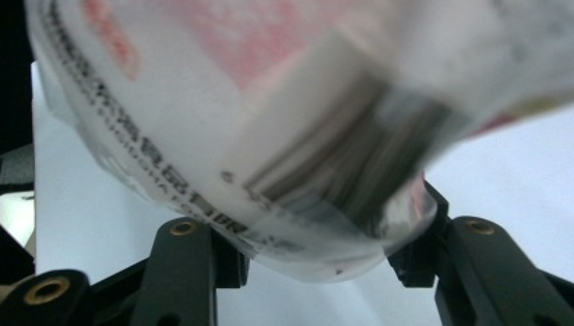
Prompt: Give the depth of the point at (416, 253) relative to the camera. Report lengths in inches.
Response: 3.0 in

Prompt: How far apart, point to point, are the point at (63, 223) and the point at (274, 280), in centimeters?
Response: 14.5 cm

